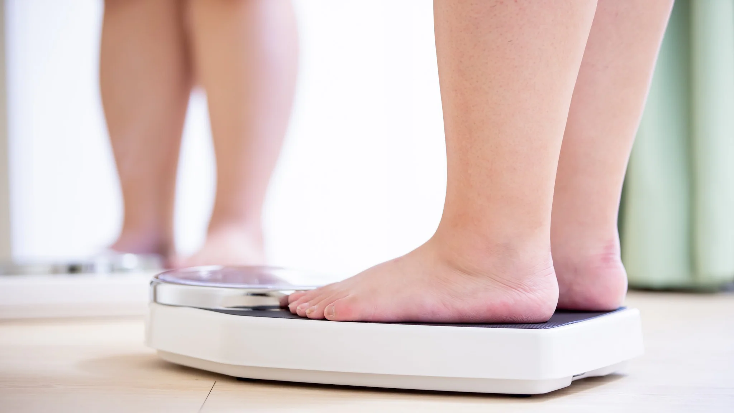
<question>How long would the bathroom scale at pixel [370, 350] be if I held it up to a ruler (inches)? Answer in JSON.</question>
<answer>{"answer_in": 16.9}</answer>
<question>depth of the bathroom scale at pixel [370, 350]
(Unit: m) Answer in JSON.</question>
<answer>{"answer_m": 0.812}</answer>
